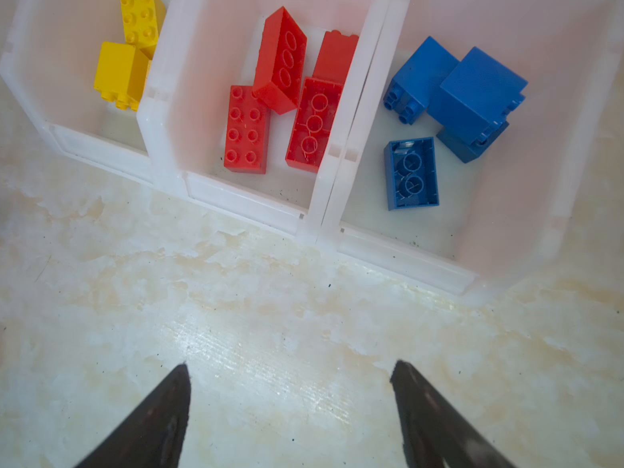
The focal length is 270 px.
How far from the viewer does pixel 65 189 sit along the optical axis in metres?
0.24

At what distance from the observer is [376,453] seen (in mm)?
231

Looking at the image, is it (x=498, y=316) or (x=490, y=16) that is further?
(x=498, y=316)

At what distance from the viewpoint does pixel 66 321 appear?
0.24 meters

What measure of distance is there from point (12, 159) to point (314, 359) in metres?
0.35

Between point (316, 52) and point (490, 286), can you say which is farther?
point (316, 52)

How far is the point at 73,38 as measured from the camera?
0.641 feet

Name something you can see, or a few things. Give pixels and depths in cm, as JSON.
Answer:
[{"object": "containers", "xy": [244, 199], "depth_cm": 19.3}]

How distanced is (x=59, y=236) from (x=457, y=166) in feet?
1.22

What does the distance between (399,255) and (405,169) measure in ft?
0.21

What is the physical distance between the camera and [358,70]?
15.5 cm

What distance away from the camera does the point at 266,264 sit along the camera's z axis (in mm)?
236

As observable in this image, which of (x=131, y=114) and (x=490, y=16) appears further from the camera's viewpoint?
(x=131, y=114)

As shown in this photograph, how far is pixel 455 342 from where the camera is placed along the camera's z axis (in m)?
0.23

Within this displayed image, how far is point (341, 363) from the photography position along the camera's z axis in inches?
9.17

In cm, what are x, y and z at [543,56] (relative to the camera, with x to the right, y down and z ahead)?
(15.5, -11.3, 19.2)

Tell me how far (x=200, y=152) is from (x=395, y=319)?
8.03 inches

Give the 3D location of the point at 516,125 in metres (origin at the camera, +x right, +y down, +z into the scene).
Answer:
(0.145, -0.073, 0.203)
